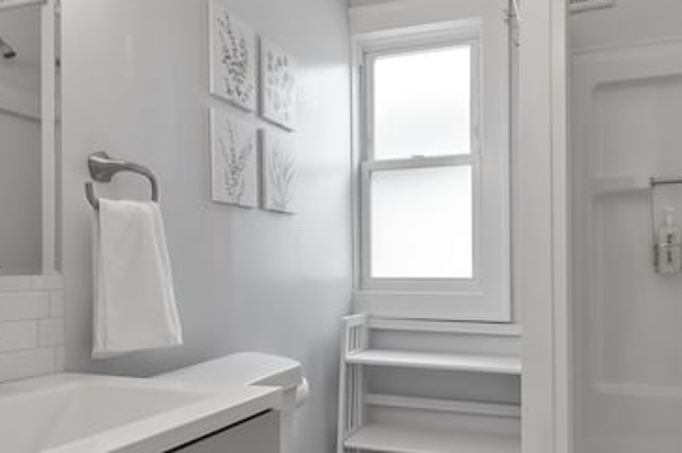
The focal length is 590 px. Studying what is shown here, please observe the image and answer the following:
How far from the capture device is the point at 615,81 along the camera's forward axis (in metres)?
2.06

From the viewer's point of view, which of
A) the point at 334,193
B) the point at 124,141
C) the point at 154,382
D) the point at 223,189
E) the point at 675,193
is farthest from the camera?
the point at 334,193

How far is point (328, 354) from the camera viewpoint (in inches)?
85.3

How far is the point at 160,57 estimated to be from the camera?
145 cm

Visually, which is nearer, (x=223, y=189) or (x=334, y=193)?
(x=223, y=189)

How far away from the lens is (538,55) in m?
1.41

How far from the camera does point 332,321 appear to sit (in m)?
2.23

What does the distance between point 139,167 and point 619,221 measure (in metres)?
1.60

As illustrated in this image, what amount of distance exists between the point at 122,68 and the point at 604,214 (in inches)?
63.2

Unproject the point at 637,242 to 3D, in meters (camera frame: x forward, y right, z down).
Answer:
(1.99, 1.05, 0.06)

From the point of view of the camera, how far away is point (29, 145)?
3.67 feet

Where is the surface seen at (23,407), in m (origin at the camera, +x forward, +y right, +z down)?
(0.92, -0.48, 0.28)

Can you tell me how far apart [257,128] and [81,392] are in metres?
1.01

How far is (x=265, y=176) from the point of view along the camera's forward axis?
1.80m

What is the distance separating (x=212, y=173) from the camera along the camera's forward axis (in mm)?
1579

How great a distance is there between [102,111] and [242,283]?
0.61m

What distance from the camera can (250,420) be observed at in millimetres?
854

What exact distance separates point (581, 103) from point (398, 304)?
1024 millimetres

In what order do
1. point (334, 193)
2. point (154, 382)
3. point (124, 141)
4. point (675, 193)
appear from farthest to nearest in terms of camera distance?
point (334, 193) > point (675, 193) > point (124, 141) > point (154, 382)

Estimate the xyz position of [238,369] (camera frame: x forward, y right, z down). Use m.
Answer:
(1.36, -0.23, 0.33)

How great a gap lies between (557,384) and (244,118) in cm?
112

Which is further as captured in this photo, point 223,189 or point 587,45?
point 587,45

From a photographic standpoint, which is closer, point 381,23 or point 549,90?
point 549,90
